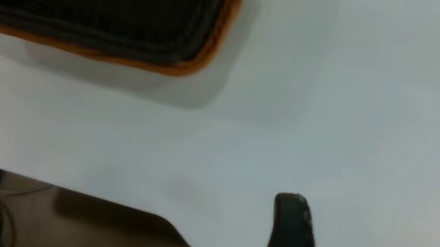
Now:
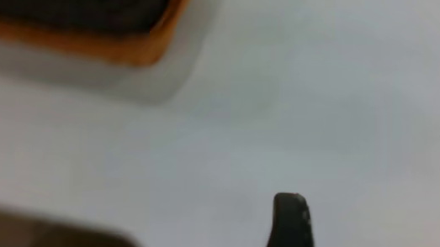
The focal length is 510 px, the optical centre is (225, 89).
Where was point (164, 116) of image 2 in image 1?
[199, 120]
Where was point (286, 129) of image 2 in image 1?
[306, 140]
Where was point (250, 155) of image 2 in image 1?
[272, 160]
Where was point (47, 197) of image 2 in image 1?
[99, 184]
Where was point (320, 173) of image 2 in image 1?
[332, 181]
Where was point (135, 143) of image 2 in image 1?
[174, 142]
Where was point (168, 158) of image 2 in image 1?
[202, 158]
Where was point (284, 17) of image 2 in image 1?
[312, 33]
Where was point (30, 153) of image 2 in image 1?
[85, 145]
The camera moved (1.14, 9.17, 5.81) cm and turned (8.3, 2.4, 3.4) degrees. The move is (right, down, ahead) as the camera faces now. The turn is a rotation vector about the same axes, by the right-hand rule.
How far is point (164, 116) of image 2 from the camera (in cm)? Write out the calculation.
Same point in image 1: (199, 120)
Lens distortion: small
With the camera's turn undone = (199, 120) rotated by (-8.3, -2.4, -3.4) degrees = (181, 198)
Shift in y = 198 - 116 = 82 px
Pixels from centre = 198 - 89 = 109 px
Depth = (focal length * move down - pixels from centre * move ahead) / shift = (510 * 9.17 - 109 * 5.81) / 82 = (4676.7 - 633.29) / 82 = 4043.41 / 82 = 49.3 cm
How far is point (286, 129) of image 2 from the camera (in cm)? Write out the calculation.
Same point in image 1: (306, 140)
Lens distortion: small
With the camera's turn undone = (306, 140) rotated by (-8.3, -2.4, -3.4) degrees = (291, 211)
Shift in y = 211 - 129 = 82 px
Pixels from centre = 211 - 89 = 122 px
Depth = (focal length * move down - pixels from centre * move ahead) / shift = (510 * 9.17 - 122 * 5.81) / 82 = (4676.7 - 708.82) / 82 = 3967.88 / 82 = 48.4 cm
